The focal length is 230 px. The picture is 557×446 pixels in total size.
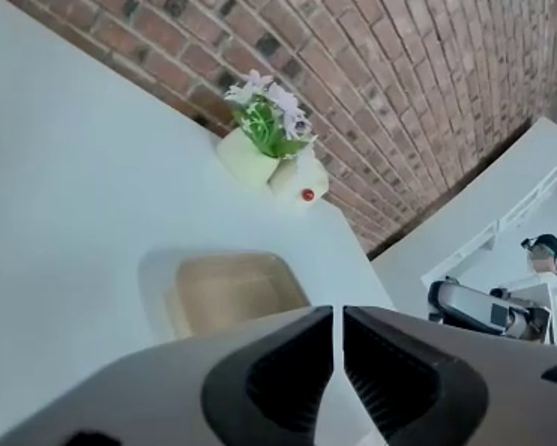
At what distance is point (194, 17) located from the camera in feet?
1.12

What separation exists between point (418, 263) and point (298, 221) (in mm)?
848

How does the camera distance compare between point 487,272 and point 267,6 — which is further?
point 487,272

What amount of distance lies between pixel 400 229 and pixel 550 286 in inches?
45.03

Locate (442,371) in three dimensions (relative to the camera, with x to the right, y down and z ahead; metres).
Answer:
(0.042, 0.044, 0.048)

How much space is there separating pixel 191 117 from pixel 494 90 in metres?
1.09

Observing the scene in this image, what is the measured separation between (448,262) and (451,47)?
3.274 feet

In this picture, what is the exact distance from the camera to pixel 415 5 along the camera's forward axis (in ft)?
1.09

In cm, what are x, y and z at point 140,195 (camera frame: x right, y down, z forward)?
(-17.8, -3.0, 28.5)

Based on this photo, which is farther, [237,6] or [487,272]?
[487,272]

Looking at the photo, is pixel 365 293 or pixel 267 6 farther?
pixel 365 293

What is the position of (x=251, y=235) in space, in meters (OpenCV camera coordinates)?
(-0.046, 0.020, 0.395)

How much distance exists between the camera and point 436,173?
0.86m

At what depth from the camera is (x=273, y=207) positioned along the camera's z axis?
500mm

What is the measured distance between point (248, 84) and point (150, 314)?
0.40m

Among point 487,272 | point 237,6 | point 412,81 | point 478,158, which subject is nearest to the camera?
point 237,6

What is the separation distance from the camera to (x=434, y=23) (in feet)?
1.19

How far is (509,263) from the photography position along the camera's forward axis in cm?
124.7

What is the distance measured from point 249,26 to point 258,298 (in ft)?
1.61

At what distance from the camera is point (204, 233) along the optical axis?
0.33 m

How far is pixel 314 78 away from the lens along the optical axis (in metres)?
0.48

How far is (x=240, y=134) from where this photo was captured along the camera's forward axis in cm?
43.4

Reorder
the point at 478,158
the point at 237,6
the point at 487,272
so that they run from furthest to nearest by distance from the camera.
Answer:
the point at 487,272, the point at 478,158, the point at 237,6
